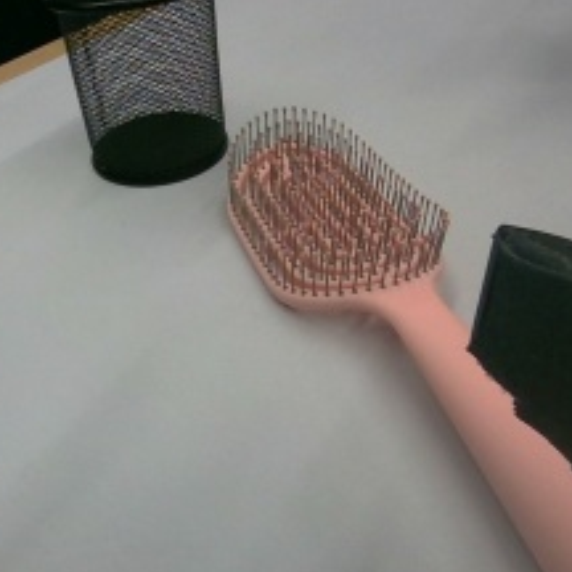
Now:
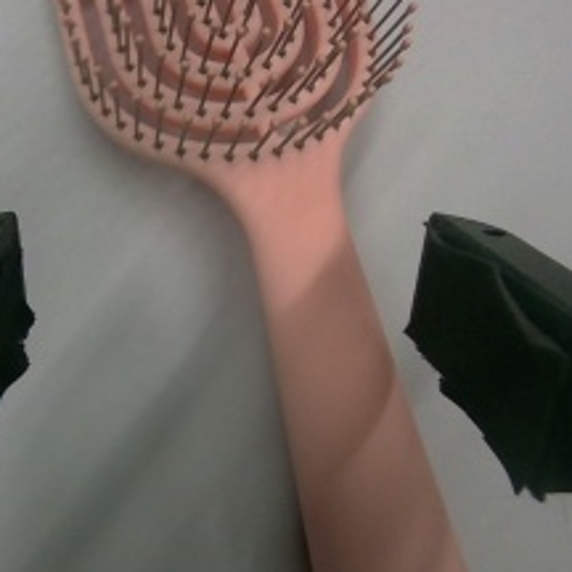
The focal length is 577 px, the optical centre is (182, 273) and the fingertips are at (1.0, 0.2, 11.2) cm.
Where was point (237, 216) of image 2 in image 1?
[384, 319]
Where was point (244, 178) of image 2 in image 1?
[380, 295]
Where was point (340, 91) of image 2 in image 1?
[424, 264]
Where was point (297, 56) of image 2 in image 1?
[393, 254]
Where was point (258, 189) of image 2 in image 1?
[390, 298]
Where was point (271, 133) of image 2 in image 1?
[389, 277]
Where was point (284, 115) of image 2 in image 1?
[394, 271]
